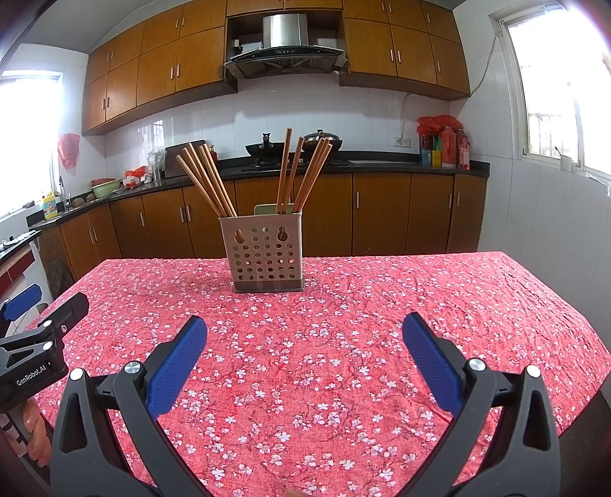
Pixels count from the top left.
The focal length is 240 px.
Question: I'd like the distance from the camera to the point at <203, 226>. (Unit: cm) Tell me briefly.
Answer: 152.0 centimetres from the camera.

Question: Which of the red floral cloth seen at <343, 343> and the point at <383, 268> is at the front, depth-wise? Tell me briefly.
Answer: That would be the red floral cloth seen at <343, 343>.

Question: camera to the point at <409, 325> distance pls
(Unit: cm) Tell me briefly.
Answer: About 10.2 centimetres from the camera.

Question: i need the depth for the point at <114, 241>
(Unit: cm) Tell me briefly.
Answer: Roughly 148.2 centimetres.

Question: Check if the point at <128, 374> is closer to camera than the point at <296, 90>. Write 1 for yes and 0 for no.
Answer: 1

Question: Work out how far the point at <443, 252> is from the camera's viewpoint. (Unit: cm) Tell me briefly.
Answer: The depth is 166.2 centimetres.

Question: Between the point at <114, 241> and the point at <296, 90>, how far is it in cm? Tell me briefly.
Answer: Close to 198.7 centimetres.

